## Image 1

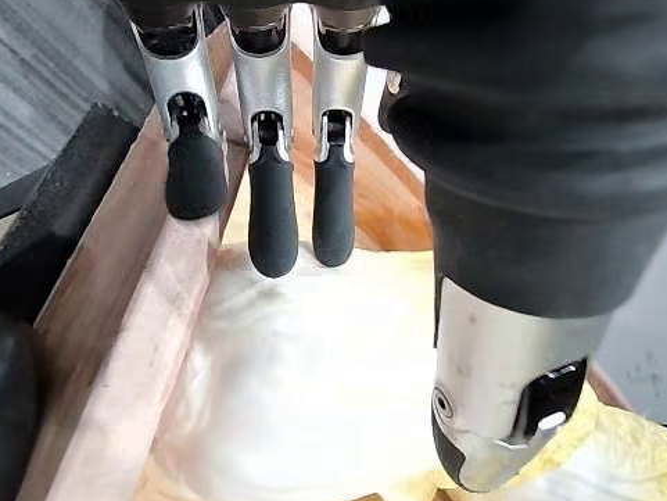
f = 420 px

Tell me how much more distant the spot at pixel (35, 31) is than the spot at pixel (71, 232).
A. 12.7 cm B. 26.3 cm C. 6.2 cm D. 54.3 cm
D

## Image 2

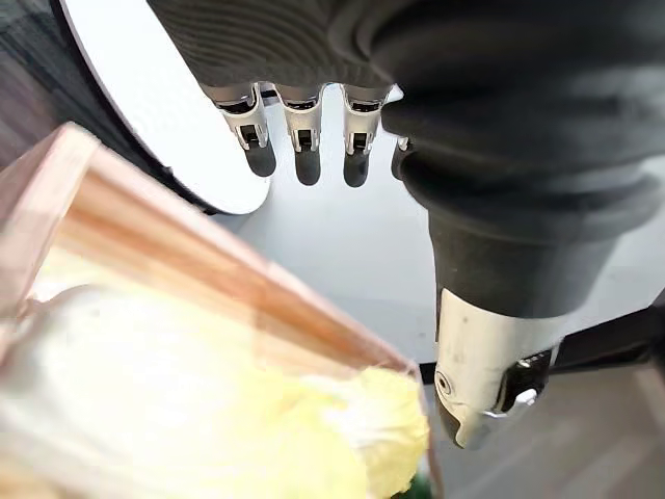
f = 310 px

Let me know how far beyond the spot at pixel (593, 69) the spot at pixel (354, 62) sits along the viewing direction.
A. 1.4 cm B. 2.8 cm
B

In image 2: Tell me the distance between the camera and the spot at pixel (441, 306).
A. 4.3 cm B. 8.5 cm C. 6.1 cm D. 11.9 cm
B

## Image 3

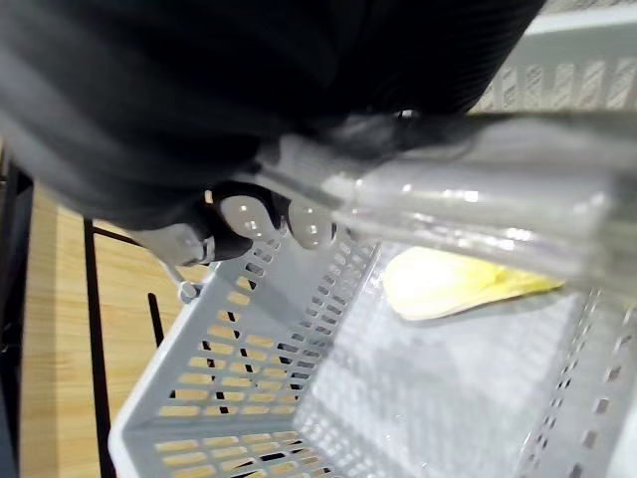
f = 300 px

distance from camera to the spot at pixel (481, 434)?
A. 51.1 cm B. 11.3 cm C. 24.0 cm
C

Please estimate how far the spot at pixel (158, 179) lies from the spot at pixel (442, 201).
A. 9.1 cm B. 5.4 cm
B

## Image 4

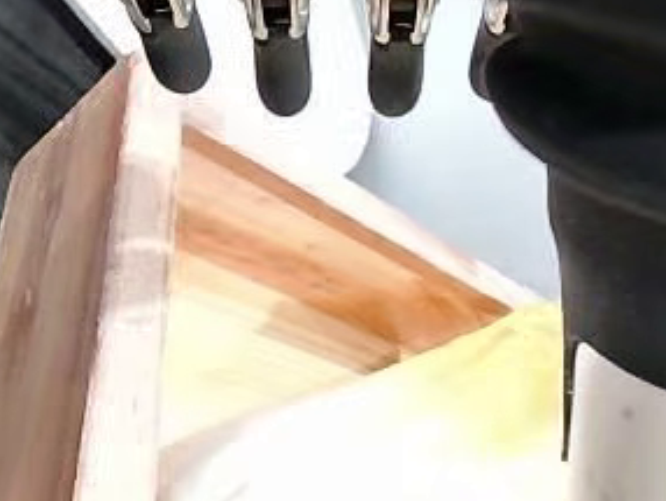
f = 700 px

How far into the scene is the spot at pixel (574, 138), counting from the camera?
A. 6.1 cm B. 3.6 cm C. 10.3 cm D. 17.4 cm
A

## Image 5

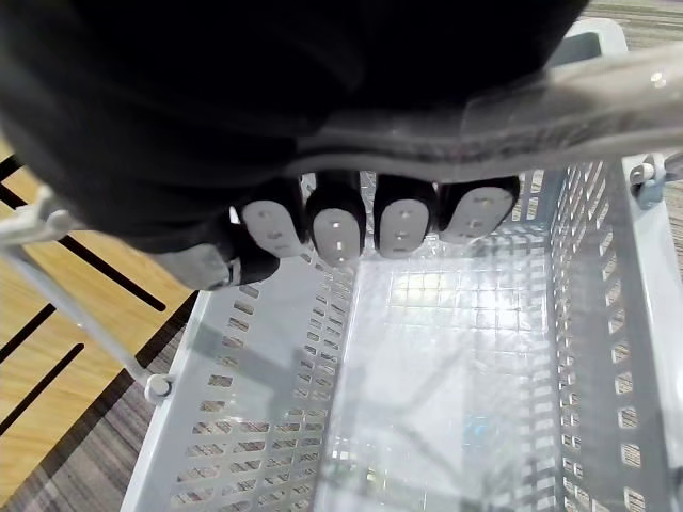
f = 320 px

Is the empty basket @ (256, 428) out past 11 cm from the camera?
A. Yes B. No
A

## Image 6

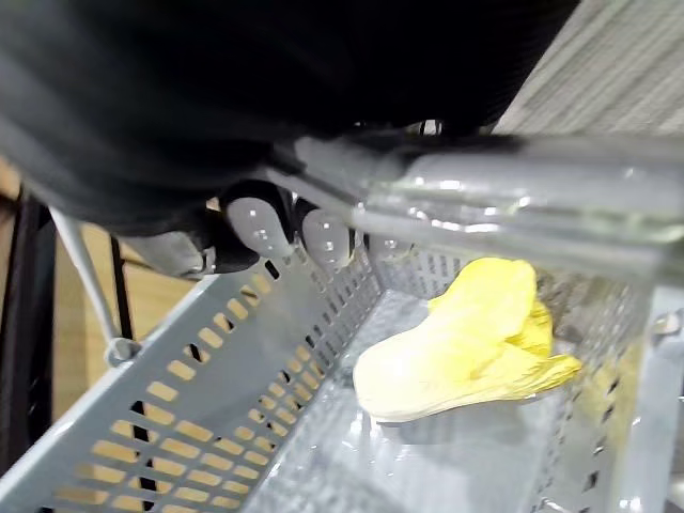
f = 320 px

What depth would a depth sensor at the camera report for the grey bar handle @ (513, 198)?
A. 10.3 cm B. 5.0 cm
B

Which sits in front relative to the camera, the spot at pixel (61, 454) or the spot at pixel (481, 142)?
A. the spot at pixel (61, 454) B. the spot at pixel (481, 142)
B

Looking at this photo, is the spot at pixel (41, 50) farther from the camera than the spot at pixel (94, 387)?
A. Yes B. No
B

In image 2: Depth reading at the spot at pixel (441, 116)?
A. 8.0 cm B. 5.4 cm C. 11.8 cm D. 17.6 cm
B

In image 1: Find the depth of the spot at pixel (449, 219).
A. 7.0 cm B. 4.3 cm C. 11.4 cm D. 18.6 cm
A

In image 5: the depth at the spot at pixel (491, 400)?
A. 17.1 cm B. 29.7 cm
B

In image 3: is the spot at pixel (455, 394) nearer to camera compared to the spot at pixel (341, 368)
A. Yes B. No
A

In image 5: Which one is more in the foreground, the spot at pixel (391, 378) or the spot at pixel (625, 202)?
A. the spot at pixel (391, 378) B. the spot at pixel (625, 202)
B

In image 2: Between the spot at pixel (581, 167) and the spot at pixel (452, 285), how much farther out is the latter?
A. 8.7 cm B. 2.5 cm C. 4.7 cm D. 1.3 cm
B

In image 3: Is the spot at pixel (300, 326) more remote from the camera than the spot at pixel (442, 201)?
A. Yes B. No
A

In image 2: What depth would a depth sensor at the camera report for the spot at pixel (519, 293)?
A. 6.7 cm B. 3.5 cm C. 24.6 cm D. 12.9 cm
A

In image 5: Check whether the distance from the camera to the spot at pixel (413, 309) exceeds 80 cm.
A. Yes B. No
B

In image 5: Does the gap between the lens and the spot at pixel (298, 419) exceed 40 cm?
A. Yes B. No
B

